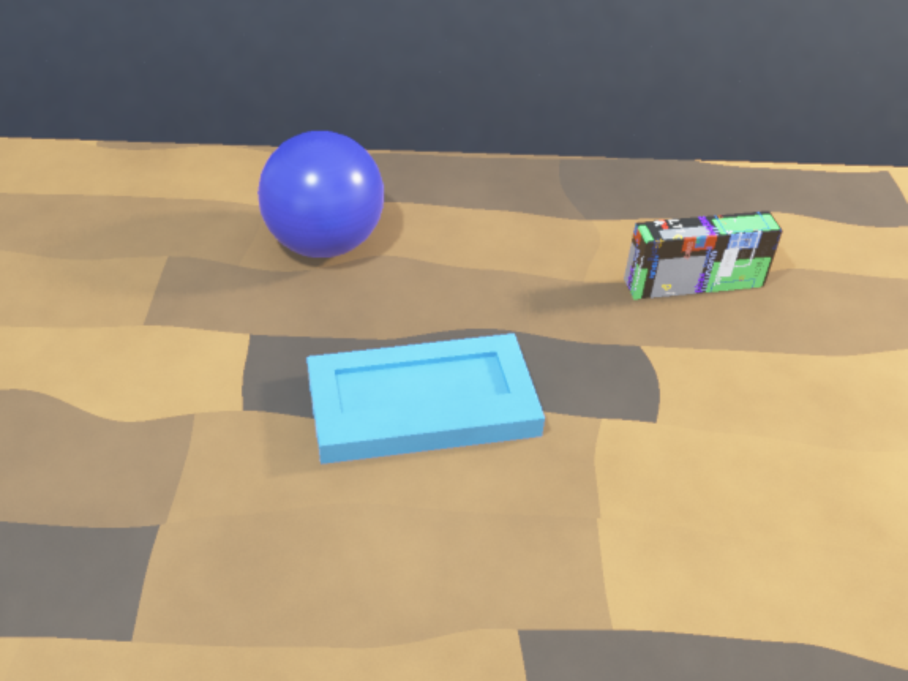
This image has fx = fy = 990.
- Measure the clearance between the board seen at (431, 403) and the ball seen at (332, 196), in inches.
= 3
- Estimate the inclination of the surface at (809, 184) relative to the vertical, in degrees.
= 90
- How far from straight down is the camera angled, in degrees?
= 46
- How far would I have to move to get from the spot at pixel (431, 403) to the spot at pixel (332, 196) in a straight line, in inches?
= 5
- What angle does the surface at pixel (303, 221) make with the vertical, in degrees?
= 10
